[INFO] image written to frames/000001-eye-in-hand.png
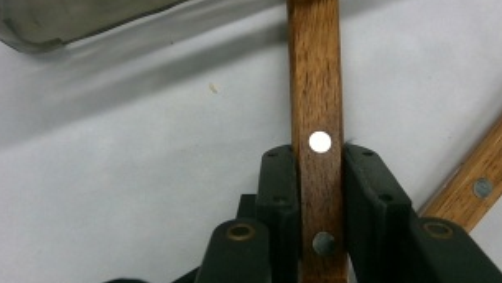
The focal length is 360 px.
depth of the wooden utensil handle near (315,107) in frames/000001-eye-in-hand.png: 3 inches
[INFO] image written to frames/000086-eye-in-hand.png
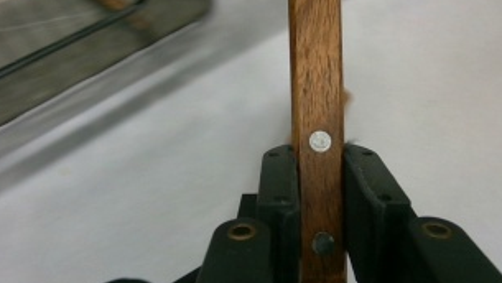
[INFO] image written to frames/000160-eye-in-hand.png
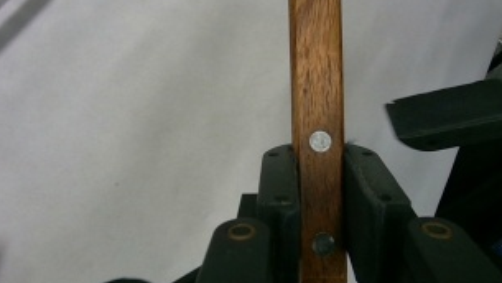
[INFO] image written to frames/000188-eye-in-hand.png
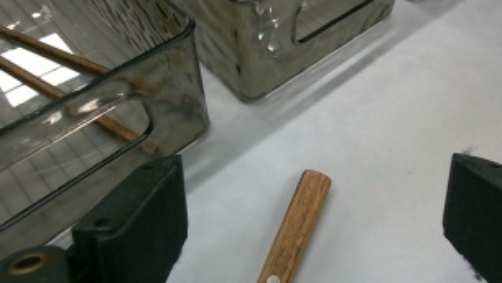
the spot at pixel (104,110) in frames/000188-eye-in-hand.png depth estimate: 6 inches
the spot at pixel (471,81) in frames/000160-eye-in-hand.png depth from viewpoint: 8 inches
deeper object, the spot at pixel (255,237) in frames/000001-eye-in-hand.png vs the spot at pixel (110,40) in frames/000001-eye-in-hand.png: the spot at pixel (110,40) in frames/000001-eye-in-hand.png
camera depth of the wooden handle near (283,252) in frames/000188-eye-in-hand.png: 7 inches
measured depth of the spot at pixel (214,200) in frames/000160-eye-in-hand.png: 7 inches
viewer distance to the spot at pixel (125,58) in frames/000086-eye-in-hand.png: 7 inches
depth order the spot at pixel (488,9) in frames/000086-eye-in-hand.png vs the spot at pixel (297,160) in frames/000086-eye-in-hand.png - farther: the spot at pixel (488,9) in frames/000086-eye-in-hand.png
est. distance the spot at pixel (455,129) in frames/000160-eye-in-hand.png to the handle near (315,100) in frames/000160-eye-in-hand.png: 2 inches
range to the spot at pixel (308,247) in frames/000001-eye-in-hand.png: 3 inches
